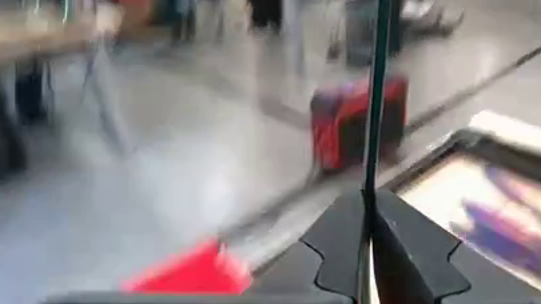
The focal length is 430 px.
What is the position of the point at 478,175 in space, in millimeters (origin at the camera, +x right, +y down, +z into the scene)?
(372, 42, 733)

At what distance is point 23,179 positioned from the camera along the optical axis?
247.0cm

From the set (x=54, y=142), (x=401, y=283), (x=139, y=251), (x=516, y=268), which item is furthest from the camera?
(x=54, y=142)

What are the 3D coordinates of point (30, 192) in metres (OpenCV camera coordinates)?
(-1.204, 0.203, 2.364)

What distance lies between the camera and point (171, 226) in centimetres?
205.0

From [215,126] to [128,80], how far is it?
1.244m

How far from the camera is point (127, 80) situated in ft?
12.364

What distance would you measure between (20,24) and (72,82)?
4.150 feet

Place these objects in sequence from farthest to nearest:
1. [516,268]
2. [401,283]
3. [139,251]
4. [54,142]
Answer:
[54,142]
[139,251]
[516,268]
[401,283]

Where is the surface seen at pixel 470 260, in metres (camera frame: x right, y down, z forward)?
(0.032, 0.017, 0.066)

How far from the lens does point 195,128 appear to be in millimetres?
2906

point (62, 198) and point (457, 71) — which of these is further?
point (457, 71)

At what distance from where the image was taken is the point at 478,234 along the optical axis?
0.604m

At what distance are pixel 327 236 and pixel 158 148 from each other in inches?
106.47

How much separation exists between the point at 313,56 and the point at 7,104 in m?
2.463

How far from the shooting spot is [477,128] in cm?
84.5

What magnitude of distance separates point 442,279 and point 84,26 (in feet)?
8.999

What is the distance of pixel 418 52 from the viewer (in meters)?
3.807

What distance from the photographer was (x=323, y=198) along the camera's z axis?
7.002 feet

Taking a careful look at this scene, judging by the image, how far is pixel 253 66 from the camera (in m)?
3.949

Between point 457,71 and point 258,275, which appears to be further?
point 457,71

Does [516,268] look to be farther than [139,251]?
No

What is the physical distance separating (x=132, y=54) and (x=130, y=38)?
161 millimetres
